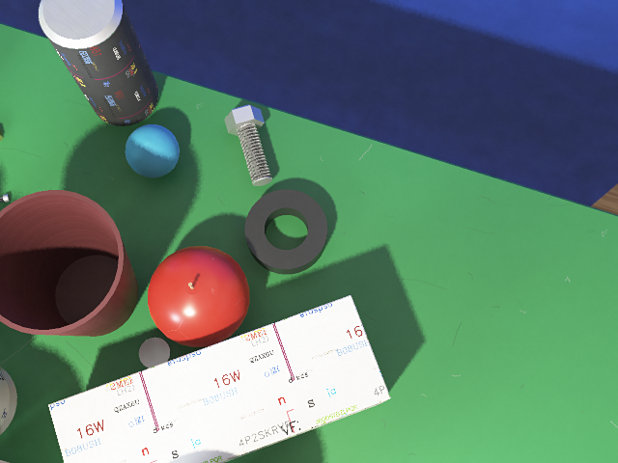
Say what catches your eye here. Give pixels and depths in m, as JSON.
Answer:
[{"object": "coin", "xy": [154, 352], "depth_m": 0.575}, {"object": "bolt", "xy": [250, 141], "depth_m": 0.598}]

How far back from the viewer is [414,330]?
1.906 feet

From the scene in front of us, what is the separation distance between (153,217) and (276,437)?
202mm

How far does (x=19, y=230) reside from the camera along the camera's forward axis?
1.682ft

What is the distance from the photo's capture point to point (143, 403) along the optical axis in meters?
0.499

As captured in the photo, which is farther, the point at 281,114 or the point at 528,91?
the point at 528,91

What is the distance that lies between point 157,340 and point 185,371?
0.262 ft

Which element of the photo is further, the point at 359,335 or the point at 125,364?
the point at 125,364

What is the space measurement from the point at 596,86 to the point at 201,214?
670mm

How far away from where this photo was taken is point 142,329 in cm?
58.1

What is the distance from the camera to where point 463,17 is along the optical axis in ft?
3.297

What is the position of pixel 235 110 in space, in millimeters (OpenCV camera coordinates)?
(-56, -91, 599)

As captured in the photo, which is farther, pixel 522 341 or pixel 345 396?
pixel 522 341

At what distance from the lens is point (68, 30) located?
1.624 feet

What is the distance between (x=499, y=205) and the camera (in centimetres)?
60.6

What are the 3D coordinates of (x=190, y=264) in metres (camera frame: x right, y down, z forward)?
(-0.079, 0.022, 0.530)

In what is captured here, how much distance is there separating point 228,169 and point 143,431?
21.3 centimetres

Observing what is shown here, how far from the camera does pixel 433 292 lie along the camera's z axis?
588 millimetres
